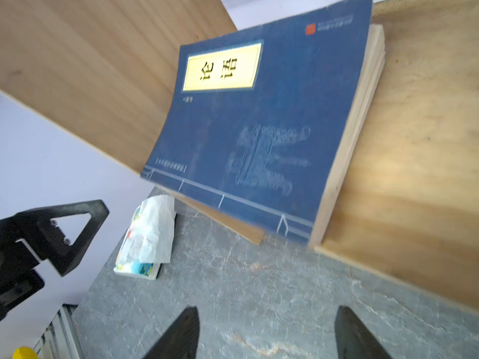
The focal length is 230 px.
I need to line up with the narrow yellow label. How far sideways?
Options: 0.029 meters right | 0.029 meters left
0.029 meters left
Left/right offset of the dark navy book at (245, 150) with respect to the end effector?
0.012 meters left
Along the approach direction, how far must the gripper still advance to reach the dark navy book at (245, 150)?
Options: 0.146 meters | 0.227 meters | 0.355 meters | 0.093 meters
0.093 meters
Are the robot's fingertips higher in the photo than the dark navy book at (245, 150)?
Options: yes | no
no
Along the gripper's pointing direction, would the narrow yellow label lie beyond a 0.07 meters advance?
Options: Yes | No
Yes
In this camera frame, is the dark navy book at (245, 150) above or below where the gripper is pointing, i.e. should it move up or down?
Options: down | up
up
